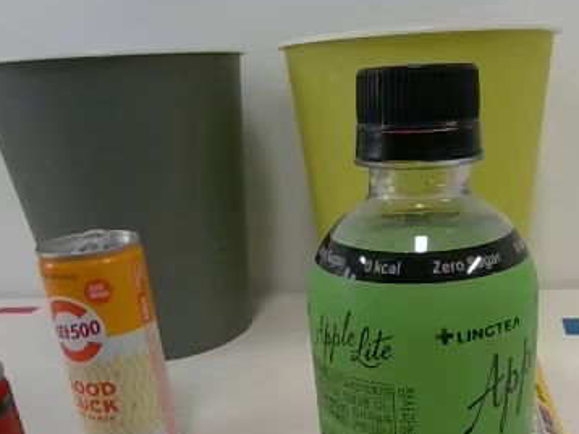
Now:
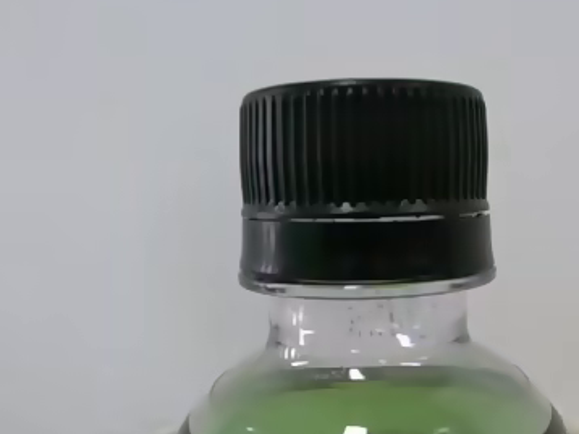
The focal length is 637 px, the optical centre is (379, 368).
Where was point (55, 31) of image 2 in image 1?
out of view
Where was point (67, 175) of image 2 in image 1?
out of view
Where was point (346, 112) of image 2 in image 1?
moved
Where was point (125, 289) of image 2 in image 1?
out of view
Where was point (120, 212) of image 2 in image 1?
out of view
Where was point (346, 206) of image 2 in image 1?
moved
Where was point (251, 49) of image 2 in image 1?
out of view
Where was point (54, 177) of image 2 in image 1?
out of view
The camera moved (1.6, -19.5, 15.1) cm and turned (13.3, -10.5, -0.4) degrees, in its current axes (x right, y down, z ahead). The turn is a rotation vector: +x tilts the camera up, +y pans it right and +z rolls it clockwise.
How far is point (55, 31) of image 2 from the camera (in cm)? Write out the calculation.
In image 1: out of view, so can't triangulate
Estimated depth: about 43.8 cm
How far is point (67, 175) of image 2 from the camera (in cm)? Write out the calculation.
In image 1: out of view, so can't triangulate
Estimated depth: about 46.7 cm
